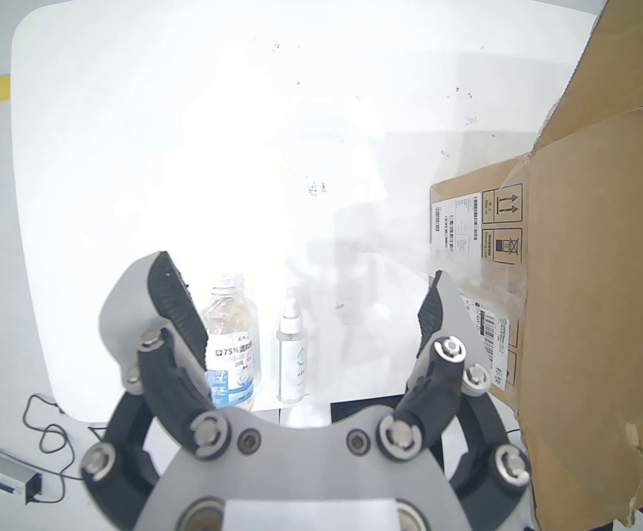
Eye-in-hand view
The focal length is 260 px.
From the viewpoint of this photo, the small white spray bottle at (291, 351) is 332 millimetres away.
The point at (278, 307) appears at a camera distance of 359 millimetres.
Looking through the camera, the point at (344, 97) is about 337 millimetres away.
